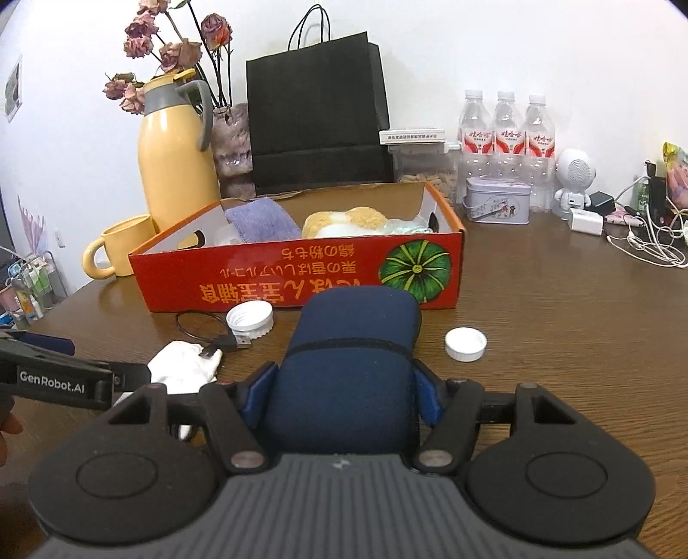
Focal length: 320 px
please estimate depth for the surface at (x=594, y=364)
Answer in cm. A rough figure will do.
Looks like 18cm.

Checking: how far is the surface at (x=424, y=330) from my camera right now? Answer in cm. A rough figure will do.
Around 25cm.

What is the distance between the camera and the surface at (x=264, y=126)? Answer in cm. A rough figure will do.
Estimated at 54cm.

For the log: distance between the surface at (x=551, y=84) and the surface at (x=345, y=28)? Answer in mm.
Estimated: 422mm.

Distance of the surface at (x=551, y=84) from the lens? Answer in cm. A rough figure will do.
It's 42cm away.

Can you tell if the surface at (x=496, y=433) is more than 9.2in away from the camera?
no

